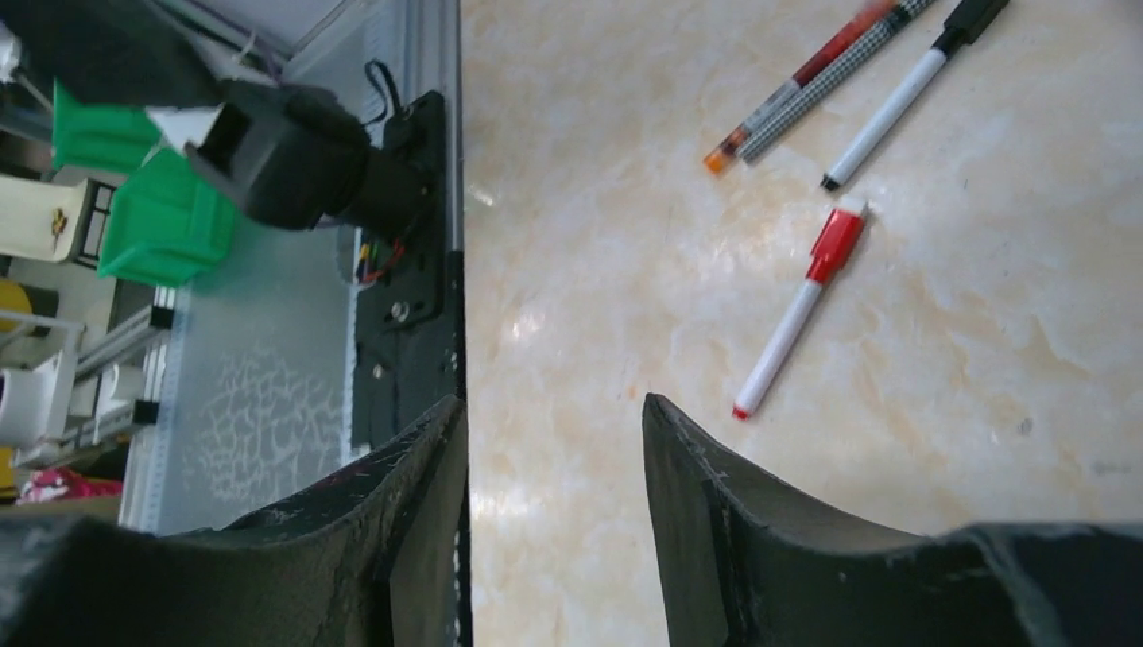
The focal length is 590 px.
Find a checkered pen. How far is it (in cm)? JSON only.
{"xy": [879, 34], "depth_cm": 27.2}
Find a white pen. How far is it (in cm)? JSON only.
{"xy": [843, 228], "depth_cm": 25.6}
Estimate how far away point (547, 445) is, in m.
0.34
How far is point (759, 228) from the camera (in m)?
0.29
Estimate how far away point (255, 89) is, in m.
0.34
